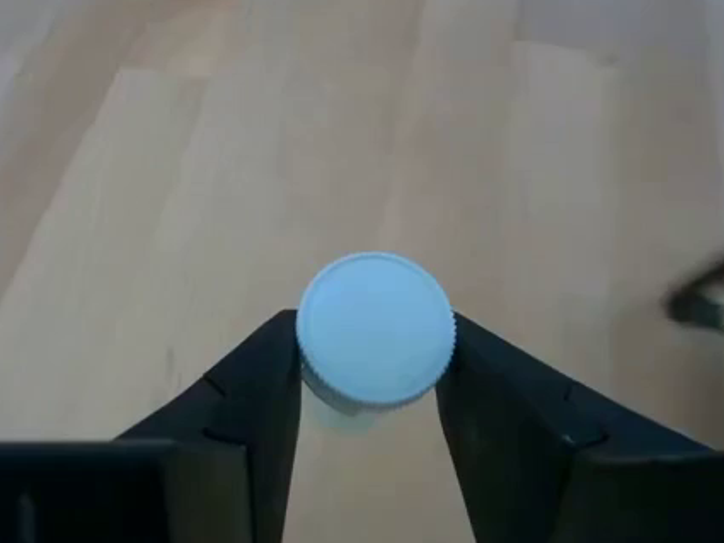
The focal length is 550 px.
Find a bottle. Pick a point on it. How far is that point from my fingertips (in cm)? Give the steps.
Where the fingertips would meet: at (369, 344), depth: about 11.0 cm
Bottle: at (375, 329), depth: about 9.1 cm
Ahead = object depth - fingertip depth = 9.1 - 11.0 = -1.9 cm
Right of the fingertips: about -0.1 cm
Down from the fingertips: about -0.6 cm
Total distance = sqrt(ahead^2 + right^2 + down^2) = sqrt((-1.9)^2 + (-0.1)^2 + (-0.6)^2) = 2.0 cm
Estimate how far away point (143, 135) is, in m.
0.253
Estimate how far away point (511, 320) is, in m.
0.211
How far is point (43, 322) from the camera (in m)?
0.214
